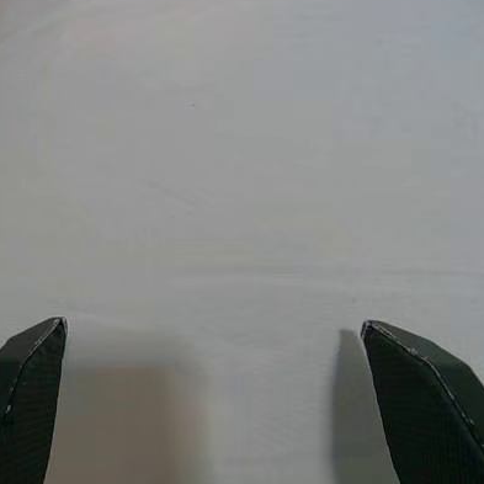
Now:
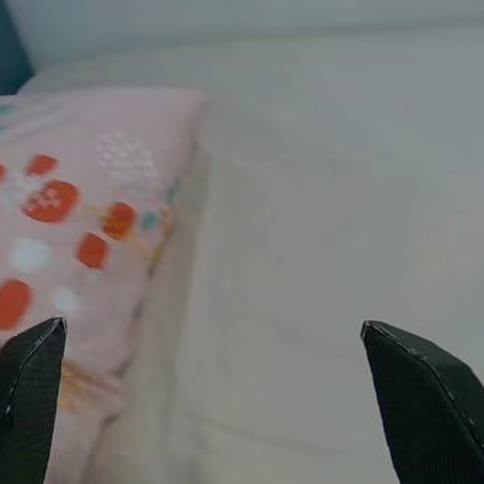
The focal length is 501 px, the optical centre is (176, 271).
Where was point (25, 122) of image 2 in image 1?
out of view
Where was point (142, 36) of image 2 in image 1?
out of view
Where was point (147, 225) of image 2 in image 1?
out of view
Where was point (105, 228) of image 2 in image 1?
out of view
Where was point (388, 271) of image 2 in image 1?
out of view
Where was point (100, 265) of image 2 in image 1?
out of view
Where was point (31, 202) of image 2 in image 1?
out of view
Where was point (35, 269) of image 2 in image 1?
out of view
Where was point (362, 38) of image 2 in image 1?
out of view
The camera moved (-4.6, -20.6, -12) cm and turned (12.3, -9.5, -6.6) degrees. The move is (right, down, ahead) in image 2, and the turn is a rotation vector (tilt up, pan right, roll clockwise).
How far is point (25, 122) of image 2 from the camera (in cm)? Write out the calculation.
In image 1: out of view, so can't triangulate
Depth by eye ≈ 43.9 cm
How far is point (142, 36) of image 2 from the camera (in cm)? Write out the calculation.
In image 1: out of view, so can't triangulate
Depth by eye ≈ 83.9 cm
